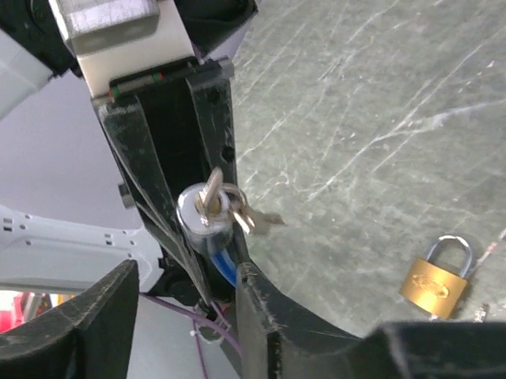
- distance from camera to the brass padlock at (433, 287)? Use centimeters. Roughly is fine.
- 35 cm from the camera.
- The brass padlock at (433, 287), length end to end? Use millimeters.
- It's about 73 mm long.
